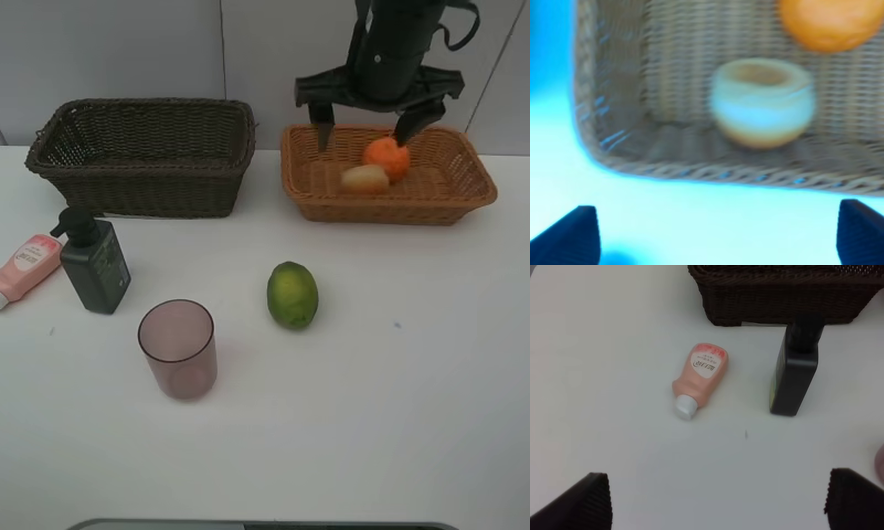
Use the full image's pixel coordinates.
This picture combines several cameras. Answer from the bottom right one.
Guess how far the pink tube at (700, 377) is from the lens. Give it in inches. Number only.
16.8
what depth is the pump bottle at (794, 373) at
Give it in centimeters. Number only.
35.6
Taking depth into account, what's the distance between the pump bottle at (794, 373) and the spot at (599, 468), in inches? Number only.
9.5
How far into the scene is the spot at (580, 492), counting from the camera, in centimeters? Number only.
10.2
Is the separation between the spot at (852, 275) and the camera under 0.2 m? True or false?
false
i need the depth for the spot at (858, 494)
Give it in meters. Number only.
0.100
